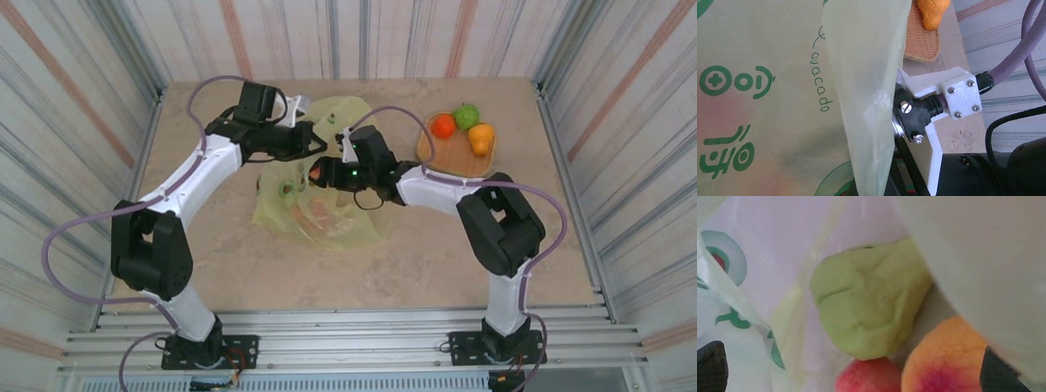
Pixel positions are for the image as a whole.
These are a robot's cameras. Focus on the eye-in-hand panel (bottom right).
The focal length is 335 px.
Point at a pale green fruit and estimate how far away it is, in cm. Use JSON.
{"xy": [870, 298], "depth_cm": 17.6}
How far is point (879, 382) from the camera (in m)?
0.178
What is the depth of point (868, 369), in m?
0.185
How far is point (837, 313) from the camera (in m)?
0.181
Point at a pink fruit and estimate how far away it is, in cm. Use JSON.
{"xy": [868, 390], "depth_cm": 17.7}
